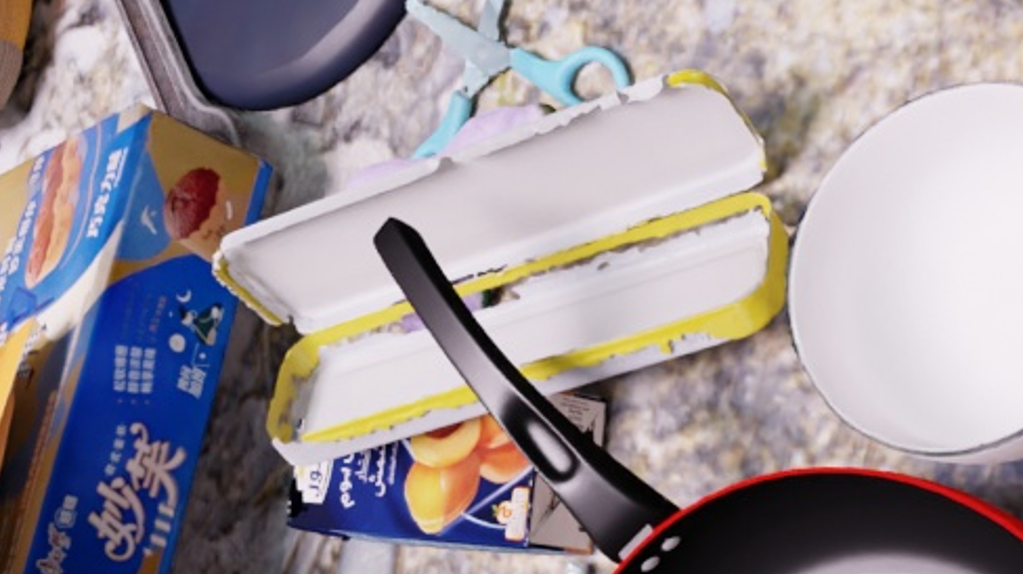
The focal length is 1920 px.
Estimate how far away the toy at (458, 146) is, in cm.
74.5
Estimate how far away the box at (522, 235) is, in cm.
68.7
